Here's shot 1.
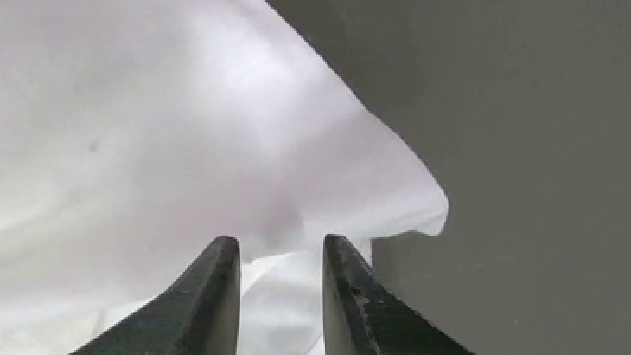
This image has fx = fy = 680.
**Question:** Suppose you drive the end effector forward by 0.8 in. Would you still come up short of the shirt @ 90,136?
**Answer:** yes

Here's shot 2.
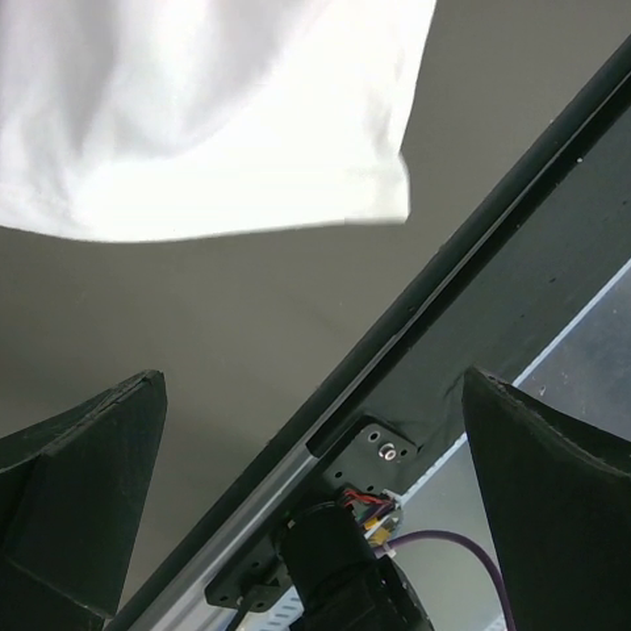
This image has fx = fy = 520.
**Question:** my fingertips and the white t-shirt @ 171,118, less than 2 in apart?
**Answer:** no

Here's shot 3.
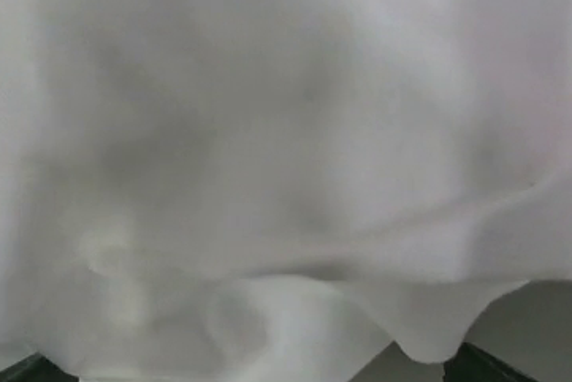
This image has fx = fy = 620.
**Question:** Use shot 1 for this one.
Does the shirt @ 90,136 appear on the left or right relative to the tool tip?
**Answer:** left

